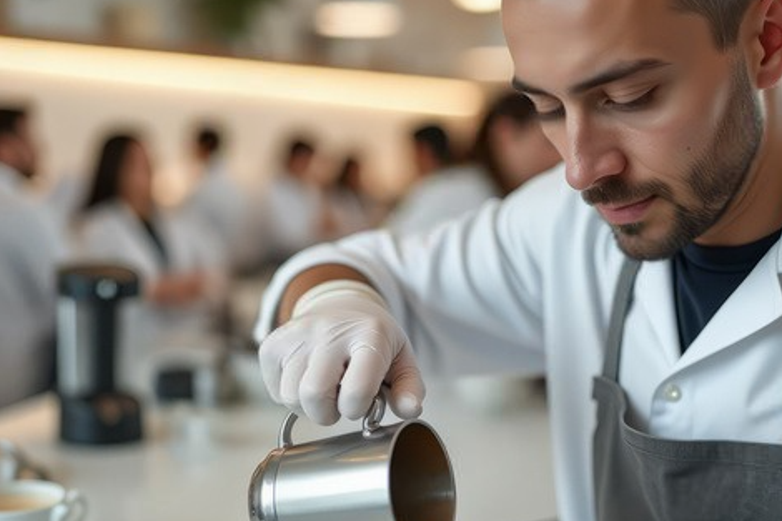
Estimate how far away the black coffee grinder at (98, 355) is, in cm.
206.6
